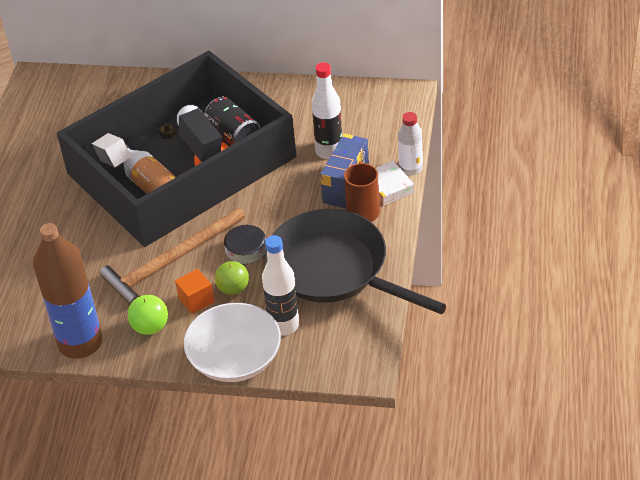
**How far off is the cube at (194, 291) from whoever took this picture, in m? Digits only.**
2.76

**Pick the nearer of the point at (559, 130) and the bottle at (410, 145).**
bottle at (410, 145)

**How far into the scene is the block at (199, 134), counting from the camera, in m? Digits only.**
2.94

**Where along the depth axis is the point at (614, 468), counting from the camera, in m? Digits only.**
3.32

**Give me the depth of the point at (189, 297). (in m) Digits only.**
2.76

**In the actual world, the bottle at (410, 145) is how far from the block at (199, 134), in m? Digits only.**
0.44

